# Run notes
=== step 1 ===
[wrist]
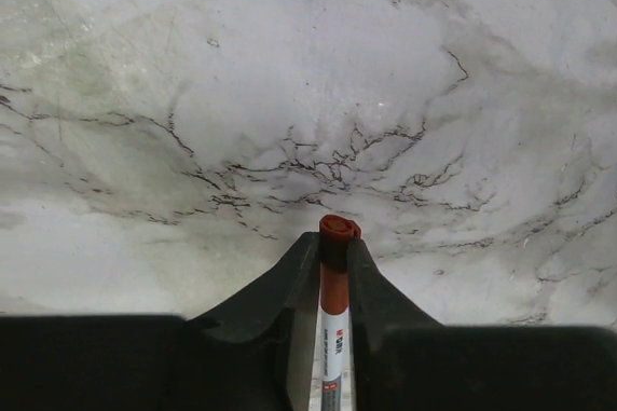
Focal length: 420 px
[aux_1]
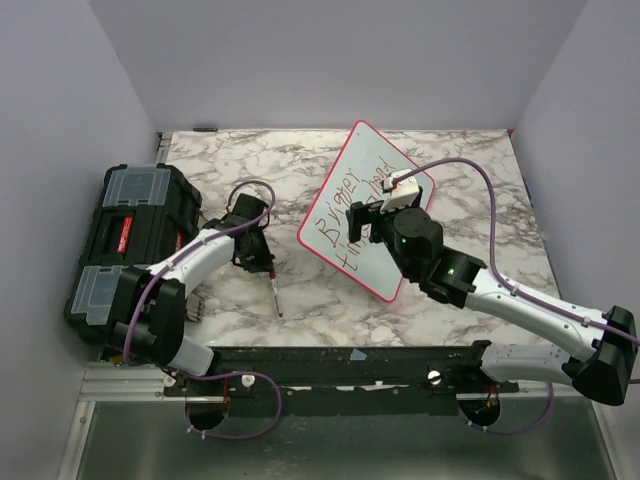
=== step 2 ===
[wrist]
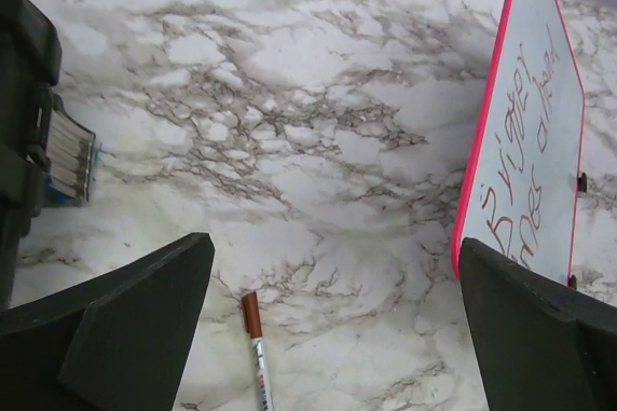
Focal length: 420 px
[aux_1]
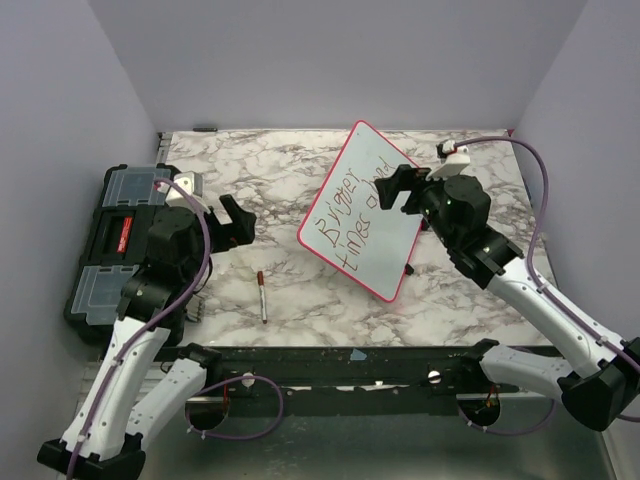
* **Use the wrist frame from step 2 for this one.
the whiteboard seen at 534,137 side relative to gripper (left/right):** right
